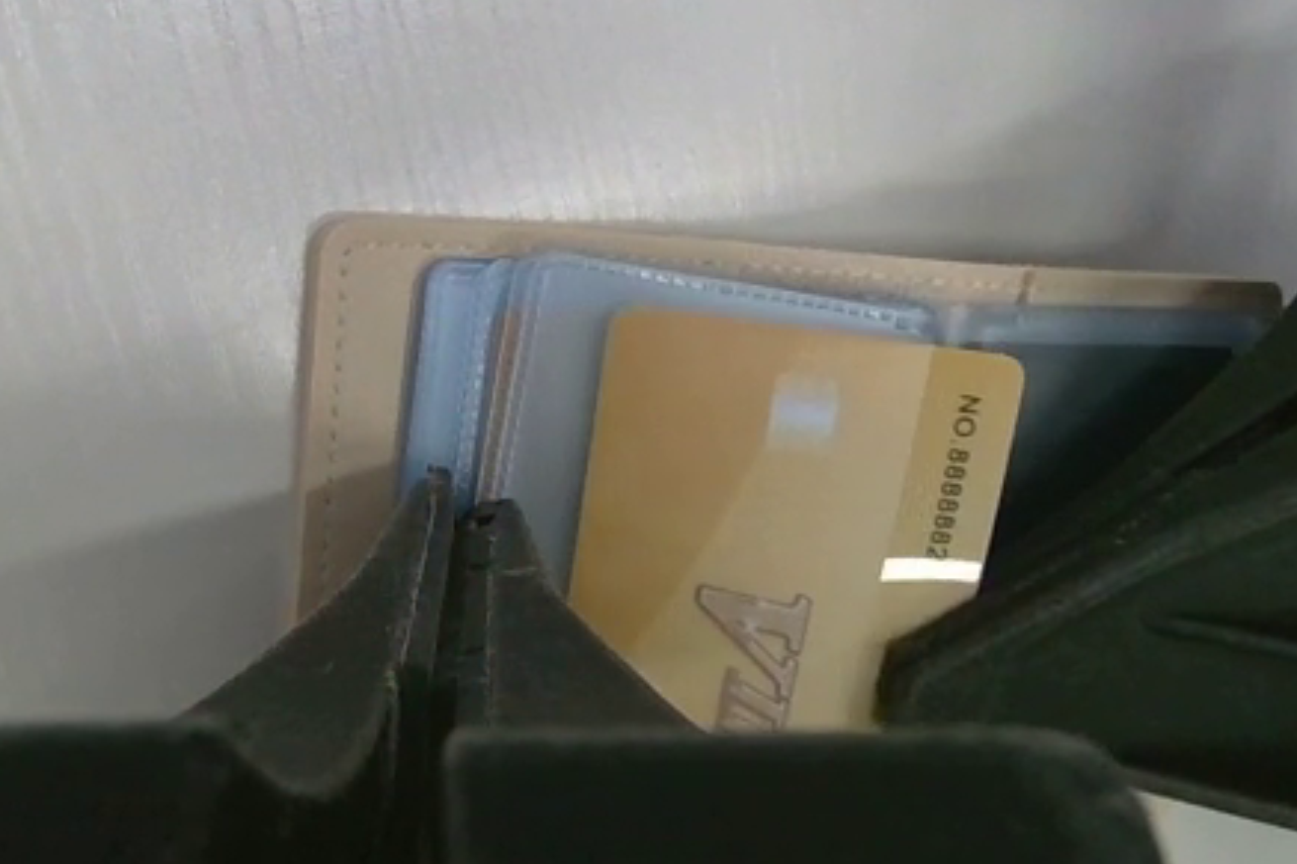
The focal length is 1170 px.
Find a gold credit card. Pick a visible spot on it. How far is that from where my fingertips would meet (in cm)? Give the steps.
Where the fingertips would meet: pixel (477, 526), depth ≈ 14.9 cm
Gold credit card: pixel (793, 482), depth ≈ 15.0 cm
Ahead = object depth - fingertip depth = 15.0 - 14.9 = 0.1 cm
Right of the fingertips ≈ 4.1 cm
Down from the fingertips ≈ -0.5 cm
Distance = √(ahead² + right² + down²) = √(0.1² + 4.1² + (-0.5)²) = 4.1 cm
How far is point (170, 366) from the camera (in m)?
0.136
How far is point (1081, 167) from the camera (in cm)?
19.8
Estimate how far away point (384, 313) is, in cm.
14.5
